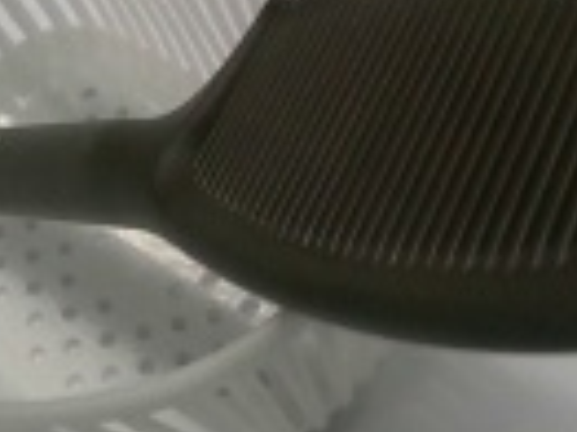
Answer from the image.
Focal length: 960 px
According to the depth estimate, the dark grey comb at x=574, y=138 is 9 cm from the camera.
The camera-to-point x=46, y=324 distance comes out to 23 cm.
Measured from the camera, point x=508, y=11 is 11 cm away.
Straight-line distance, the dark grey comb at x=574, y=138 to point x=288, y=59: 6 cm.
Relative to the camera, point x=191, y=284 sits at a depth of 22 cm.
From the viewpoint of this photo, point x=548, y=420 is 20 cm away.
